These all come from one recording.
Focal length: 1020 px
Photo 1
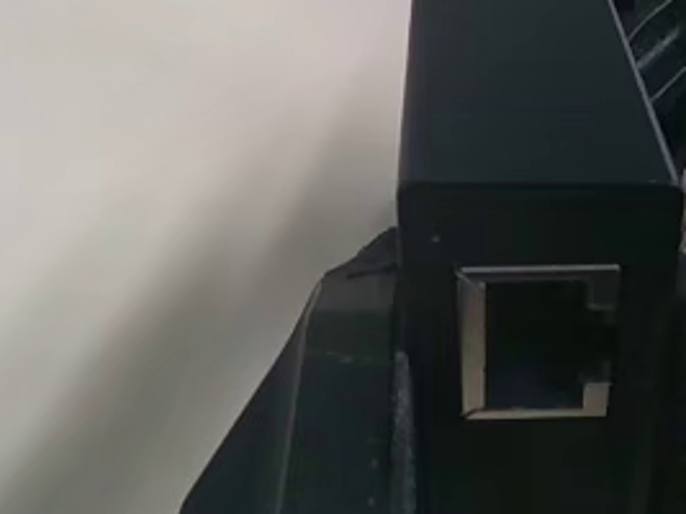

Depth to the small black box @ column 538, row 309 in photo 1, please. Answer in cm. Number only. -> 7.4
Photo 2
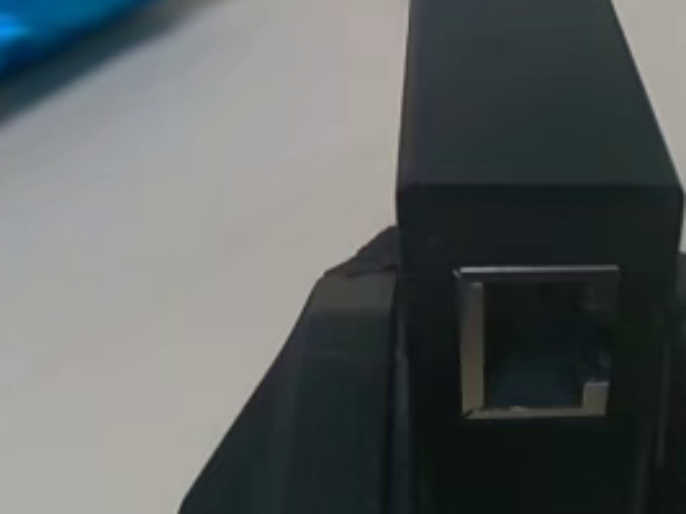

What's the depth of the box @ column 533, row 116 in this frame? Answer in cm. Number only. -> 7.7
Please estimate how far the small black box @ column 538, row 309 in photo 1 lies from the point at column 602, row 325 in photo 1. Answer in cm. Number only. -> 0.5
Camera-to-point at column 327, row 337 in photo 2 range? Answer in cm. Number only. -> 7.3
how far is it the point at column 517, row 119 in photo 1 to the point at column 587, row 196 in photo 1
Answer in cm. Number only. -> 1.1
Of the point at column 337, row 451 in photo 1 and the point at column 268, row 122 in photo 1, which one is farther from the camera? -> point at column 268, row 122 in photo 1
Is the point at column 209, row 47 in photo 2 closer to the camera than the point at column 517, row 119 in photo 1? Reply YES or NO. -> NO
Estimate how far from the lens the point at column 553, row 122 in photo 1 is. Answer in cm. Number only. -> 7.8
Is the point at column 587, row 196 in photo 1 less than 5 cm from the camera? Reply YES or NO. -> NO
